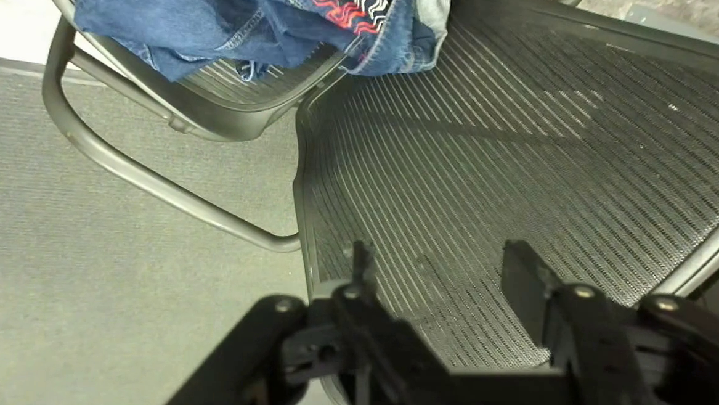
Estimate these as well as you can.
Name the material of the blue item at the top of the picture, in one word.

Denim

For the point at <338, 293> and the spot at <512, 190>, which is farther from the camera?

spot at <512, 190>

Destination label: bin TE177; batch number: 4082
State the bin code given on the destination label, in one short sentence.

The bin code is TE177.

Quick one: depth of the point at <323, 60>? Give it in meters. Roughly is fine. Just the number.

0.72

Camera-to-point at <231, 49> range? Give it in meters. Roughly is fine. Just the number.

0.55

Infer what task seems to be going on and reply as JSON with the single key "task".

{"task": "handling a piece of clothing on a chair"}

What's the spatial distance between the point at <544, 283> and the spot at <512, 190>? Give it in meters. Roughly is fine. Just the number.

0.38

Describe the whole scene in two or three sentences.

A black two-fingered gripper reaches in from the bottom of the view, over dark ribbed mesh seating with metal tube framing. A blue denim item with a red, white and black wavy pattern lies at the top. Plain greyish flooring fills the left side.

